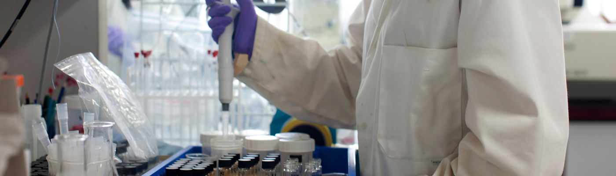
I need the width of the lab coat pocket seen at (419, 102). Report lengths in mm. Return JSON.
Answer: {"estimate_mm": 183}
